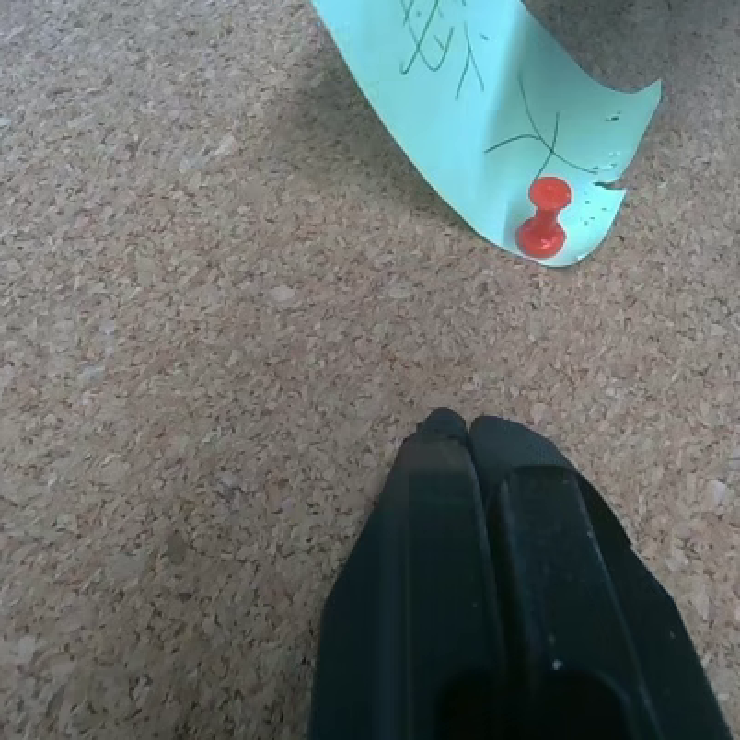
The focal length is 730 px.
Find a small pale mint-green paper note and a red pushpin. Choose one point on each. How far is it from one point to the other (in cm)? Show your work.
Small pale mint-green paper note: pixel (475, 91), depth: about 13.1 cm
Red pushpin: pixel (542, 236), depth: about 12.3 cm
Offset in the image plane: about 3.0 cm
Depth offset = 13.1 - 12.3 = 0.8 cm
Straight-line distance = sqrt(offset in the image plane^2 + depth offset^2) = sqrt(3.0^2 + 0.8^2) = 3.1 cm
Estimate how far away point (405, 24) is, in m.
0.114
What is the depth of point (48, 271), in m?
0.117
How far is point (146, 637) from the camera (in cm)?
9.1
